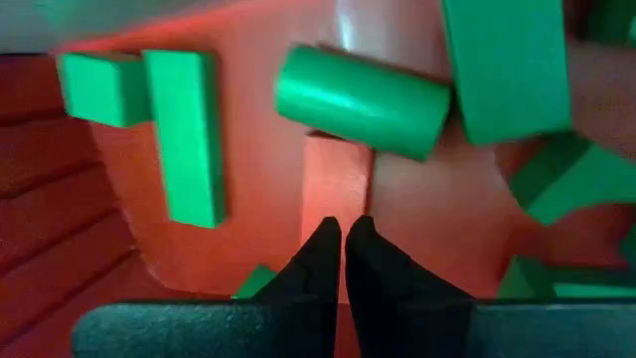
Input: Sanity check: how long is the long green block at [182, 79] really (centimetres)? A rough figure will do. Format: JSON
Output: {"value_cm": 9}
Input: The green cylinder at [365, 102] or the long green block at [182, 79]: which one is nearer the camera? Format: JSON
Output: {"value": "green cylinder"}
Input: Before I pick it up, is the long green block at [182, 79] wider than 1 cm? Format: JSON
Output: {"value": true}
